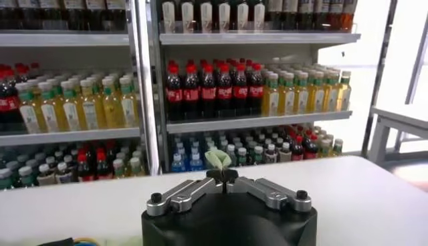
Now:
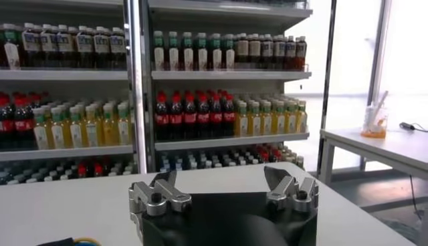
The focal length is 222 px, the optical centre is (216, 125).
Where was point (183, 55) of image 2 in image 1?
[199, 11]
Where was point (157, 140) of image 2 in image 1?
[169, 120]
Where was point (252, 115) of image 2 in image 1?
[284, 90]
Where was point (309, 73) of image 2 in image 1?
[358, 36]
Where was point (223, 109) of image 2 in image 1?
[248, 83]
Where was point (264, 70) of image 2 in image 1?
[301, 32]
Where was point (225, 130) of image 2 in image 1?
[251, 108]
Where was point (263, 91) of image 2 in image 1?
[293, 60]
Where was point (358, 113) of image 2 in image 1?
[398, 87]
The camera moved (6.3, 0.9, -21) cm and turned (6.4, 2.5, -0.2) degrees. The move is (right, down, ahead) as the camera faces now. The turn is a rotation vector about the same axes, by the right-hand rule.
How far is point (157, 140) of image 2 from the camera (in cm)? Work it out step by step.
Same point in image 1: (169, 120)
Lens distortion: small
Corrected for the turn = (169, 120) rotated by (-6.4, -2.5, 0.2) degrees = (159, 145)
Disparity in y = 145 - 140 = 5 px, too small to triangulate
Depth by eye ~ 113.3 cm
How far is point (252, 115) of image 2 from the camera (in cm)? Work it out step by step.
Same point in image 1: (284, 90)
Lens distortion: small
Corrected for the turn = (284, 90) rotated by (-6.4, -2.5, 0.2) degrees = (273, 116)
Disparity in x = 273 - 252 = 21 px
Pixels from centre = 273 - 216 = 57 px
Depth = (focal length * move right - pixels from centre * move ahead) / disparity = (222 * 6.3 - 57 * (-21)) / 21 = (1398.6 - (-1197)) / 21 = 2595.6 / 21 = 123.6 cm
